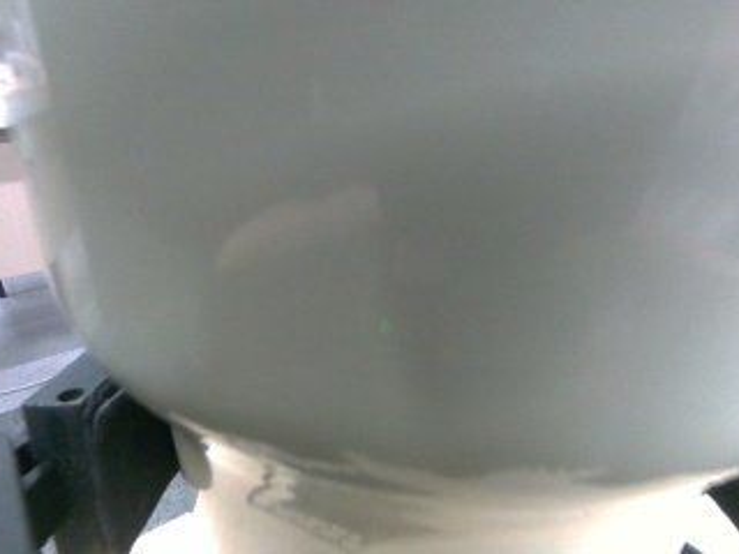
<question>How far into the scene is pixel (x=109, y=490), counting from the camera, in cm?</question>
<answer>Approximately 7.1 cm.</answer>
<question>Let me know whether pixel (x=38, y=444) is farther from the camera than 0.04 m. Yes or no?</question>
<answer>yes</answer>
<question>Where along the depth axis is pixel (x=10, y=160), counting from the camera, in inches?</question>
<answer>45.5 in.</answer>
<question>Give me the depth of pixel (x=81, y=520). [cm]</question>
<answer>Looks like 7.1 cm.</answer>
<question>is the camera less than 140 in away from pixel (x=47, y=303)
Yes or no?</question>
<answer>yes</answer>
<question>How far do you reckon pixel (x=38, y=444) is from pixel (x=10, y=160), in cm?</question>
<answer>136.6 cm or so.</answer>
